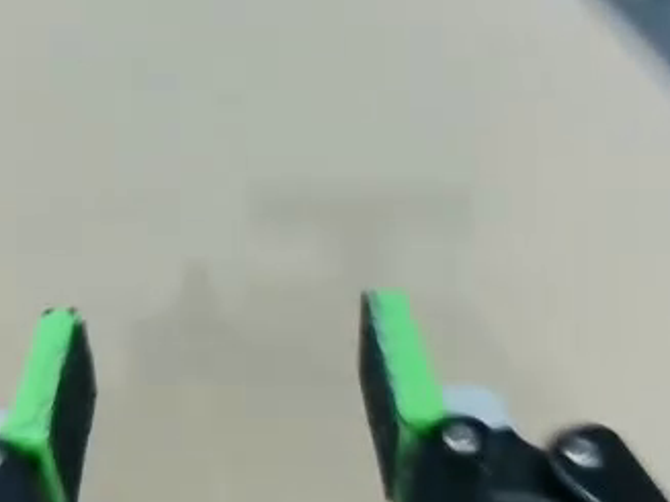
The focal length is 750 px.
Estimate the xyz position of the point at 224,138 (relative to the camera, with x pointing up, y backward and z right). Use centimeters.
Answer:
(4.4, -29.1, -4.3)

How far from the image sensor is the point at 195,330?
283mm

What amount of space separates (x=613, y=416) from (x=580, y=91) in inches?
4.99

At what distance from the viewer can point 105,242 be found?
0.946 feet

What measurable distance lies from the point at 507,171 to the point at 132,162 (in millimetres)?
149

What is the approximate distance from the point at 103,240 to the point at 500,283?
156mm

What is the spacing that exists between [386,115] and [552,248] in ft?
0.270

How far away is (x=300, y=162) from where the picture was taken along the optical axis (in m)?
0.288

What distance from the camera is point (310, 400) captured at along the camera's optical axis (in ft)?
0.915

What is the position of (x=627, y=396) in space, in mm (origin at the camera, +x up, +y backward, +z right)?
(-57, -273, 115)

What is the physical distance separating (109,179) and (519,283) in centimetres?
16.7

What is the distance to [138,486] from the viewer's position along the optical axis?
0.914 feet

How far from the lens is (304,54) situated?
29.2cm

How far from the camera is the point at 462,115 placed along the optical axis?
28.6 cm

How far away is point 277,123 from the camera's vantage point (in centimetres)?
29.0

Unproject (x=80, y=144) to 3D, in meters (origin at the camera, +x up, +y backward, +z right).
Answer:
(0.044, -0.293, -0.104)

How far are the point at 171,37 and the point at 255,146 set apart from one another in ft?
0.197

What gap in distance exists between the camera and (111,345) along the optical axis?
0.933 feet
